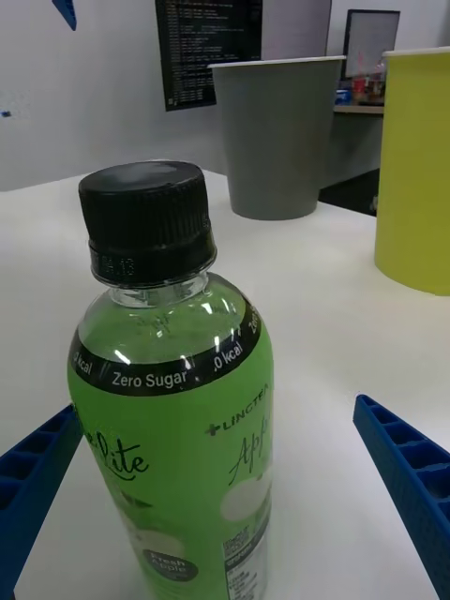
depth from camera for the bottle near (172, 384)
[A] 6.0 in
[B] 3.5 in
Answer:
[B]
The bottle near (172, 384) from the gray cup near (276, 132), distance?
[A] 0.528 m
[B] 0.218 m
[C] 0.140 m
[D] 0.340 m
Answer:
[A]
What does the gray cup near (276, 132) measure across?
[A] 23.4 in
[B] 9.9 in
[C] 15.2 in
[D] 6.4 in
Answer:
[D]
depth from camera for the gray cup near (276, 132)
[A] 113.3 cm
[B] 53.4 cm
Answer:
[B]
